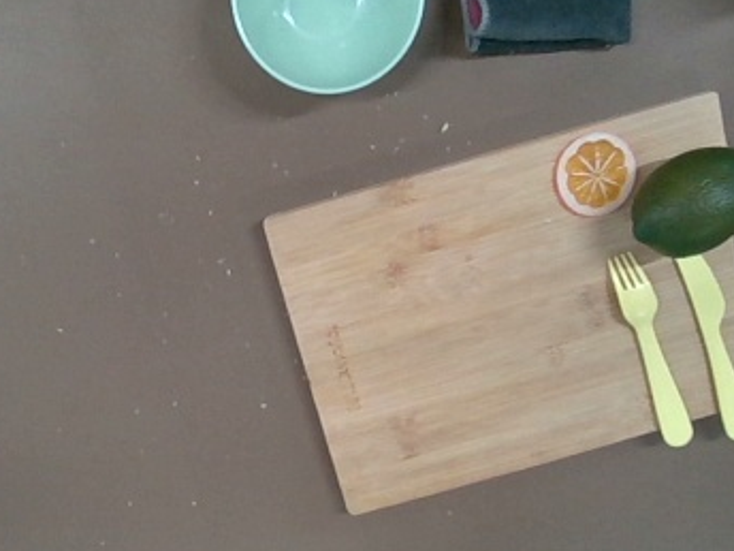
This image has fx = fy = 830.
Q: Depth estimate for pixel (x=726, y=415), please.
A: About 645 millimeters.
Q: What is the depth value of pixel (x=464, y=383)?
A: About 619 millimeters.
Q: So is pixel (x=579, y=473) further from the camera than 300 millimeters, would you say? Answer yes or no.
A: Yes.
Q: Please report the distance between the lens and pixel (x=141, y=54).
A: About 554 millimeters.
